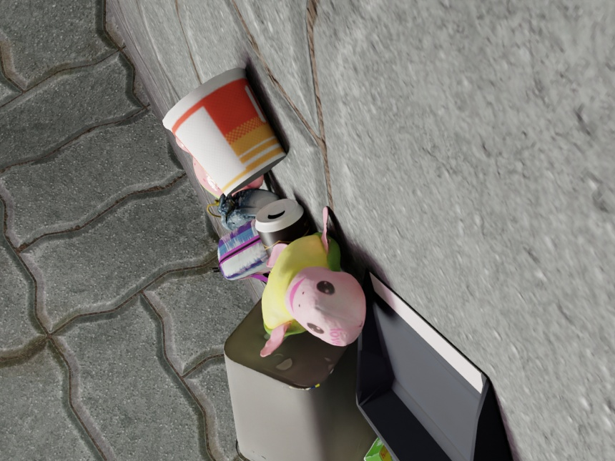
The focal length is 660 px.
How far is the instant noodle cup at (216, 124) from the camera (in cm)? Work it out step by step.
Endpoints: (197, 86), (261, 177)
Actual size ≈ 14.2 cm
Apparent size = √((261 − 197)² + (177 − 86)²) = 111 px
Depth = focal length × actual size ÷ apparent size = 660 × 14.2 ÷ 111 = 84.4 cm
